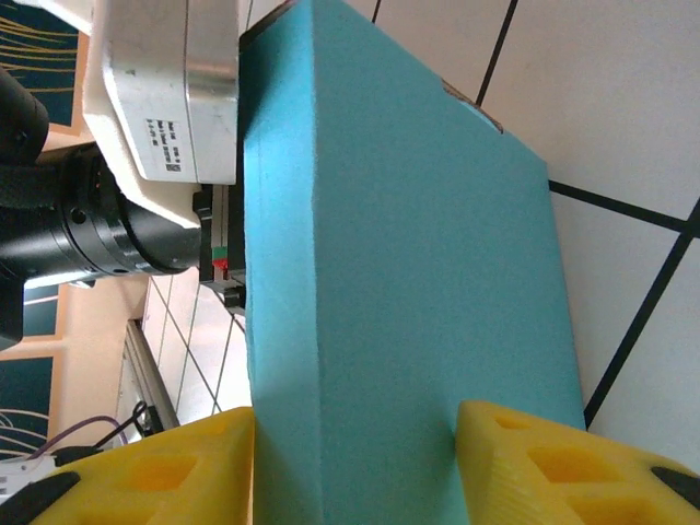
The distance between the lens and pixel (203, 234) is 14.0 centimetres.
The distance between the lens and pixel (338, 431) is 7.6 centimetres.
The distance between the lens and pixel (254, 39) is 9.6 centimetres.
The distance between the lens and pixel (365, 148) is 9.1 centimetres.
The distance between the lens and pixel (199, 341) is 48.8 centimetres.
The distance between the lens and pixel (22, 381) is 72.7 centimetres.
